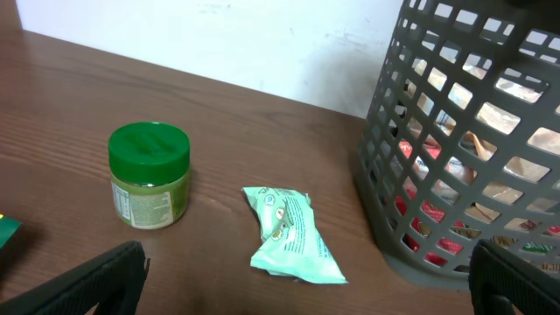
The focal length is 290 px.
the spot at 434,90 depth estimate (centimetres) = 23.5
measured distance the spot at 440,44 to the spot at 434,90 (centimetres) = 3.7
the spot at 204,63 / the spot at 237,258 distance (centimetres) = 44.4
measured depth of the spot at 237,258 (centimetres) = 26.8
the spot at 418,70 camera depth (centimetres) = 26.6
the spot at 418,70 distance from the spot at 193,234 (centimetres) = 26.7
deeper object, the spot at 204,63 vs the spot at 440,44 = spot at 204,63
